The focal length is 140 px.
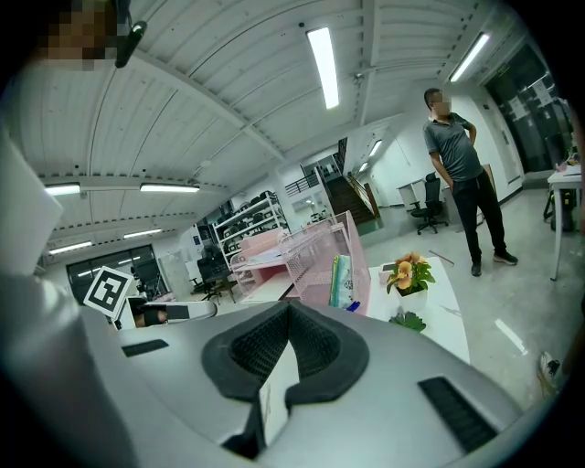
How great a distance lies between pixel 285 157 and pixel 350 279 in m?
3.47

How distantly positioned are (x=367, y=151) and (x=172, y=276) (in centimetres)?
855.2

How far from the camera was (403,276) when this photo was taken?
254 mm

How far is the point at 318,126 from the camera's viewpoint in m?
2.55

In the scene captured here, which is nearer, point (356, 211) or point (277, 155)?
point (277, 155)

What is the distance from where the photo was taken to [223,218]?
3789 mm

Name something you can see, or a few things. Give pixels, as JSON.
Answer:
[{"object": "organizer", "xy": [320, 261]}]

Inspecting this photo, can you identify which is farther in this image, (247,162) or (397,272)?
(247,162)

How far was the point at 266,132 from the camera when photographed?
2284mm

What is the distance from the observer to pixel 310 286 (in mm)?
316

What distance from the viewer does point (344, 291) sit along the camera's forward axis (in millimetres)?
327

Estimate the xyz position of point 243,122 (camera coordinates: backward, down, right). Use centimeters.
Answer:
(-164.4, -156.7, -68.8)

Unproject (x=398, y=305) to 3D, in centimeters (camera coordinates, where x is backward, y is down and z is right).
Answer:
(-29.9, 20.7, 29.6)

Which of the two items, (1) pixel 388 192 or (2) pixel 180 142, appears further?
(1) pixel 388 192

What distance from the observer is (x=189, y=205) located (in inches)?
146.32

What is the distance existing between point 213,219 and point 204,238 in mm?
822

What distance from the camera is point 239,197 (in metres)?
4.90

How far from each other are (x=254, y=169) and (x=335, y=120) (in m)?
2.32
